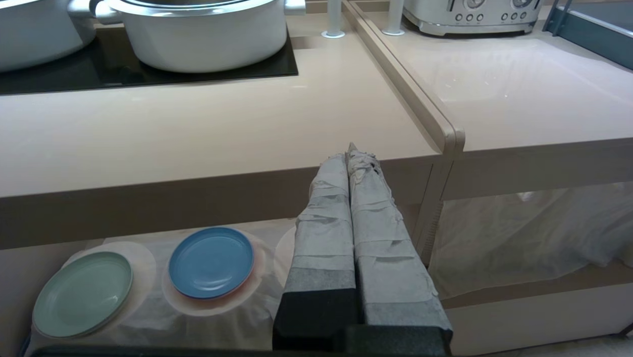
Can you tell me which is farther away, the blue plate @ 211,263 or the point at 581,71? the blue plate @ 211,263
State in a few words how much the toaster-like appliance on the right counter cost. Can't tell from the photo
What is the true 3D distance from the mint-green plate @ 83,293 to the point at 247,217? 21.4 in
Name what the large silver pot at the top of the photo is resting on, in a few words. A black cooktop
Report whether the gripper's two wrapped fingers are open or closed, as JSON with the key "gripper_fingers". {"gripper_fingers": "closed"}
